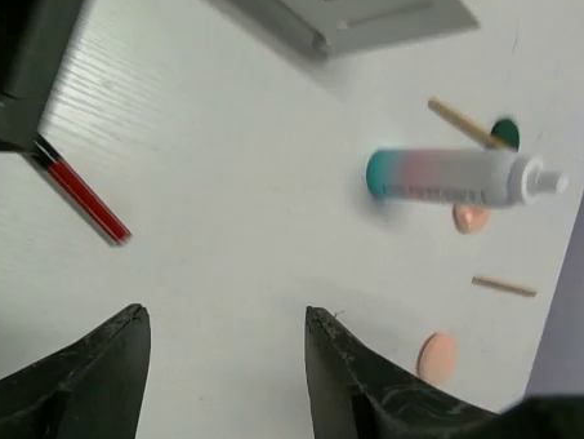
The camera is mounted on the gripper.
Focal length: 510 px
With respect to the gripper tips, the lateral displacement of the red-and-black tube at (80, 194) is 9 centimetres left.
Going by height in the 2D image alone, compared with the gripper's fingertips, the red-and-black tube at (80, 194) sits higher.
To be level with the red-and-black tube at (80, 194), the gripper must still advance 14 centimetres.
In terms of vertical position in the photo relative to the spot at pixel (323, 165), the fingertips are further down.
